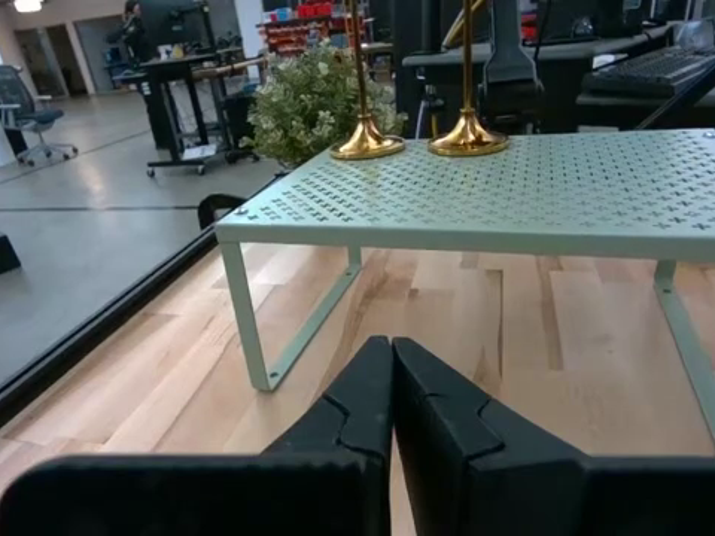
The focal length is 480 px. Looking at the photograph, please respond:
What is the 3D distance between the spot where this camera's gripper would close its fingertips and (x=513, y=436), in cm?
4.9

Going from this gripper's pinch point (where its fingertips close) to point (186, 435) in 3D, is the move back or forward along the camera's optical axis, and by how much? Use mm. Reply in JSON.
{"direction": "forward", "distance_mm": 247}

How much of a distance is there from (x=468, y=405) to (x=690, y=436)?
0.322m

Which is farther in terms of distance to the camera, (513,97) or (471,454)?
(513,97)

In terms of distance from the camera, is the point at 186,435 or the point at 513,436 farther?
the point at 186,435

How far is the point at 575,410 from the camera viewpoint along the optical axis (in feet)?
1.118

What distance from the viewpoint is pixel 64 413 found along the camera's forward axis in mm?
399

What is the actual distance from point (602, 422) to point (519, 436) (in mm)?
315

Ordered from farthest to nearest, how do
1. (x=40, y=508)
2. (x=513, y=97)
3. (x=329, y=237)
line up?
(x=513, y=97) > (x=329, y=237) > (x=40, y=508)

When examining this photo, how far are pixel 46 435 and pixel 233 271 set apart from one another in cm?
22.3

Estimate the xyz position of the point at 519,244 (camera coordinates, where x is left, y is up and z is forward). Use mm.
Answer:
(-83, 12, 251)

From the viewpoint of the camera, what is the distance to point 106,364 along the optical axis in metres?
0.454

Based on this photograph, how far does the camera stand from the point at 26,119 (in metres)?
3.496

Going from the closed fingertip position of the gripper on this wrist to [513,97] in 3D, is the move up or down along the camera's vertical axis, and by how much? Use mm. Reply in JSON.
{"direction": "up", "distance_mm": 254}

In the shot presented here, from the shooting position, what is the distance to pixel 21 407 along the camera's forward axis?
414 mm

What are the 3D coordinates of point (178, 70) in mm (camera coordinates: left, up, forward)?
(1154, 1267, 3065)

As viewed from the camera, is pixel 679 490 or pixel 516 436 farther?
pixel 516 436

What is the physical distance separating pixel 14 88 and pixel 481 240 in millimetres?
4366

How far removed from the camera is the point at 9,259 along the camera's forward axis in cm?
231.6

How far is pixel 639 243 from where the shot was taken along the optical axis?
0.770 feet

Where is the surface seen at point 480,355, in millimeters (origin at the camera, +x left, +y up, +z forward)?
(-101, -72, 400)

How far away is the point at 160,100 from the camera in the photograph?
10.255 feet

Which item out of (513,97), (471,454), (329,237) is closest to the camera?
(471,454)

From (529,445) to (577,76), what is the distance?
1005mm

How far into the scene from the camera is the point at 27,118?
11.482 ft

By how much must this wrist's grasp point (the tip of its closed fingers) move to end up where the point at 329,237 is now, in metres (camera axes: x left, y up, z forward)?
(0.024, 0.037, 0.167)
